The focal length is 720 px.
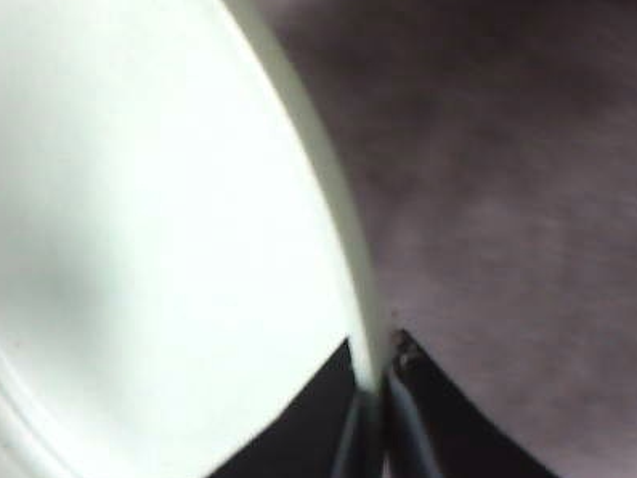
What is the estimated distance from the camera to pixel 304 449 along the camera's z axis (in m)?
0.09

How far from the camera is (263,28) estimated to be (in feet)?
0.34

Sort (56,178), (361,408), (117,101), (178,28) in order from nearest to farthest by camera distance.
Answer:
1. (361,408)
2. (178,28)
3. (117,101)
4. (56,178)

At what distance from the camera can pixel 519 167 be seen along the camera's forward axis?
0.21 meters

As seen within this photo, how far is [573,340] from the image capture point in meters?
0.20

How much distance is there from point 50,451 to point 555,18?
0.623 feet

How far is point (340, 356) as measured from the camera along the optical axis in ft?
0.39

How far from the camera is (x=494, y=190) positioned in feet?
0.71

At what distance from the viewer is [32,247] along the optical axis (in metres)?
0.20

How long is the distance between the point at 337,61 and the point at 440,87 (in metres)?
0.04

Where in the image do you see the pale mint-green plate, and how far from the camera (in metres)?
(63, 199), 0.189 metres

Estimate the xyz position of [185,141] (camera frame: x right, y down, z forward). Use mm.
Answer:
(-27, -20, 150)

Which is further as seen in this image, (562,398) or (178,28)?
(562,398)

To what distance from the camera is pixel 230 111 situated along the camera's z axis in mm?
137

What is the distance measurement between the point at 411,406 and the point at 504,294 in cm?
12.0

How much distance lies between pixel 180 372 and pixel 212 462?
0.86 inches

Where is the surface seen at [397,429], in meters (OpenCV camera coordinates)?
(0.012, 0.028, 0.106)

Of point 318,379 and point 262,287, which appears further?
point 262,287
